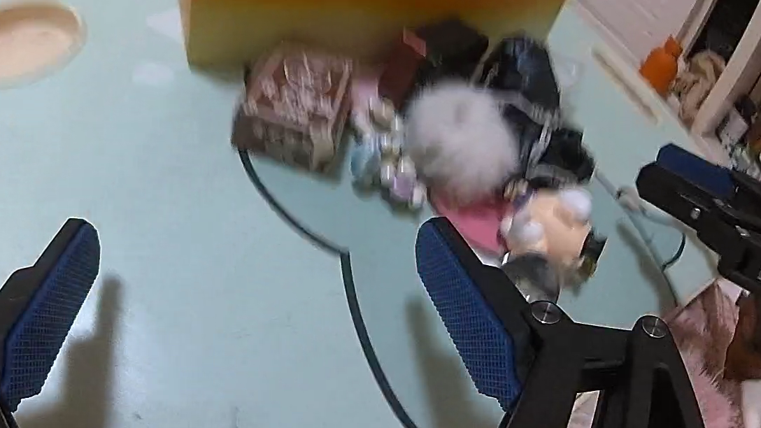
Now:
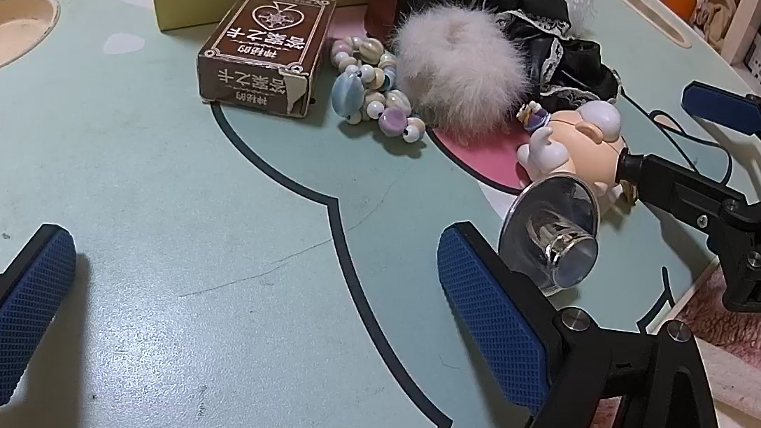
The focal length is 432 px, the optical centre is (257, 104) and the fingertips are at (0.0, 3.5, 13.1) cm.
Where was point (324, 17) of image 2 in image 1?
[348, 85]
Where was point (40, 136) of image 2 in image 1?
[70, 161]
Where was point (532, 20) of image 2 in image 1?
[528, 110]
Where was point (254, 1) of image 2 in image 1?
[287, 57]
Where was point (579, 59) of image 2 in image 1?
[563, 146]
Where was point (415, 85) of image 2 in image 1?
[423, 157]
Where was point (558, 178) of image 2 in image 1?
[532, 255]
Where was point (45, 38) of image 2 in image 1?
[73, 59]
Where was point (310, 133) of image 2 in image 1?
[327, 188]
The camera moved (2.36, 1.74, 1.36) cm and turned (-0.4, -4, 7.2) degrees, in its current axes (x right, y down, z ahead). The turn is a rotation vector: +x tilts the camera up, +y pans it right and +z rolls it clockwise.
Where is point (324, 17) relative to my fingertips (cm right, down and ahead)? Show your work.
Match in image 1: (348, 85)
Lens distortion: small
With the camera's turn undone = (348, 85) rotated by (0.4, 4, -7.2) degrees = (377, 68)
Disparity in x = 377 - 324 = 53 px
Pixels from centre = 377 - 257 = 120 px
Depth = (focal length * move right - pixels from centre * move ahead) / disparity = (432 * 2.36 - 120 * 1.36) / 53 = (1019.52 - 163.2) / 53 = 856.32 / 53 = 16.2 cm
Right of the camera = (x - centre x) * depth / focal length = (324 - 257) * 16.2 / 432 = 2.5 cm
Down from the camera = (y - centre y) * depth / focal length = (17 - 104) * 16.2 / 432 = -3.3 cm
From the fingertips = (right, down, depth) - fingertips = (2.5, -3.3, 16.2) - (0.0, 3.5, 13.1) = (2.5, -6.8, 3.1) cm
Between the fingers? no
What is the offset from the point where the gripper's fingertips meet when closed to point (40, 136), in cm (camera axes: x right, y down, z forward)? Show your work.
Match in image 1: (70, 161)
Lens distortion: too large to triangulate
Depth by eye ≈ 14.4 cm
Right of the camera ≈ -7.9 cm
Down from the camera ≈ 1.1 cm
From the fingertips = (right, down, depth) - fingertips = (-7.9, 1.1, 14.4) - (0.0, 3.5, 13.1) = (-7.9, -2.4, 1.3) cm
Between the fingers? no
